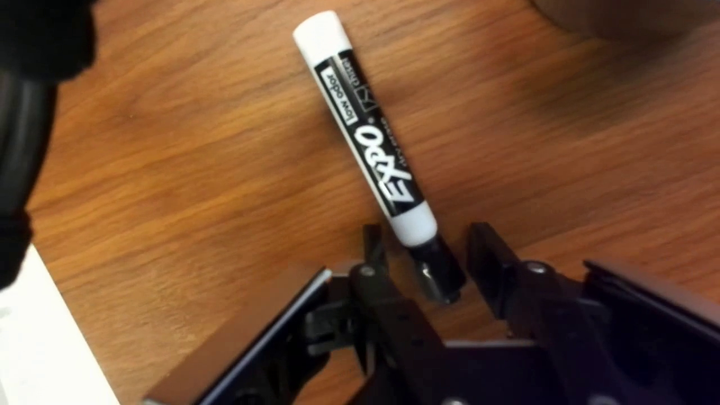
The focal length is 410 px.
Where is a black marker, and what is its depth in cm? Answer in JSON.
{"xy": [382, 163], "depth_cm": 15.5}
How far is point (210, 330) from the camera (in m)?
0.195
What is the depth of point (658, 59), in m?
0.152
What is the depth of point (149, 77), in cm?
17.6
